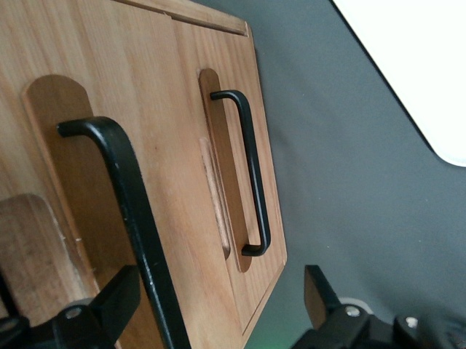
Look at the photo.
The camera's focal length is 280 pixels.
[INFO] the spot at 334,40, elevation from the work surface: 0.0in
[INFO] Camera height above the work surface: 14.4in
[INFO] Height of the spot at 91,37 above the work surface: 9.9in
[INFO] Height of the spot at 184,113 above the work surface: 7.3in
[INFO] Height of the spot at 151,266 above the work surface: 11.3in
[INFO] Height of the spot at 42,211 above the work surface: 12.0in
